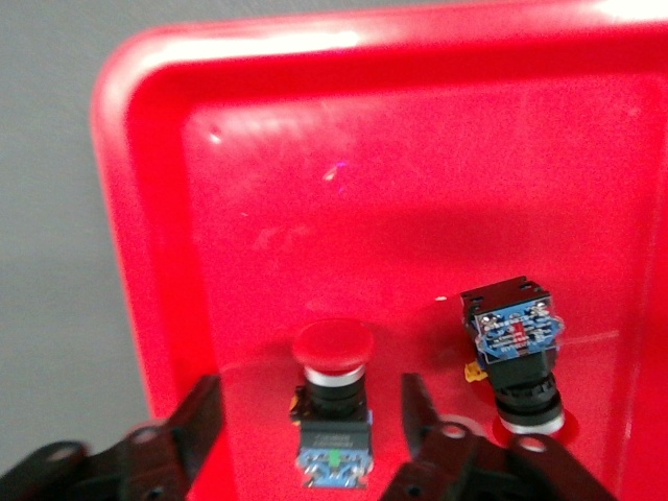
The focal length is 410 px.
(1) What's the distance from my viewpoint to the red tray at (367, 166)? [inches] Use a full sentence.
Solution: The distance from the camera to the red tray at (367, 166) is 7.1 inches.
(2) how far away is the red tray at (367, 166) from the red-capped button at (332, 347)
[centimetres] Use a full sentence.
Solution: Measured in 3D, the distance from the red-capped button at (332, 347) to the red tray at (367, 166) is 8.5 centimetres.
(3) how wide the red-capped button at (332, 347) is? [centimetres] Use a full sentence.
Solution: To grasp the red-capped button at (332, 347), the gripper must open about 3.8 centimetres.
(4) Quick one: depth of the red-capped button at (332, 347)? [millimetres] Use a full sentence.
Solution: The red-capped button at (332, 347) appears at a camera distance of 191 millimetres.
